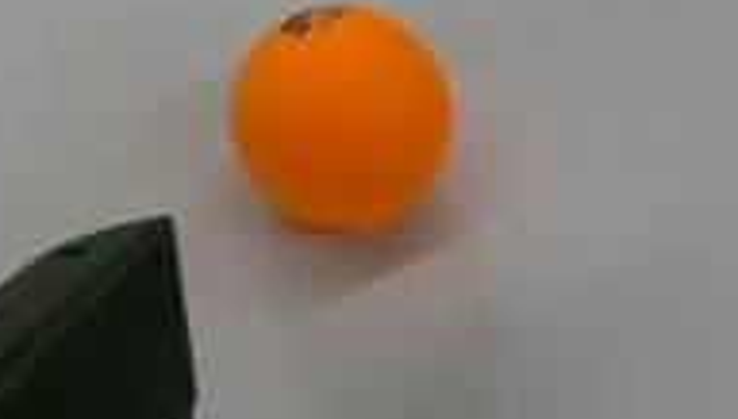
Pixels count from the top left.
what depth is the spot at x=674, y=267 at About 16.3 cm
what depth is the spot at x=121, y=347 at About 8.1 cm
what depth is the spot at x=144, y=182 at About 17.7 cm
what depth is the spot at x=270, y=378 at About 15.4 cm
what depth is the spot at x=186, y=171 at About 17.8 cm
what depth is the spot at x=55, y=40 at About 19.7 cm
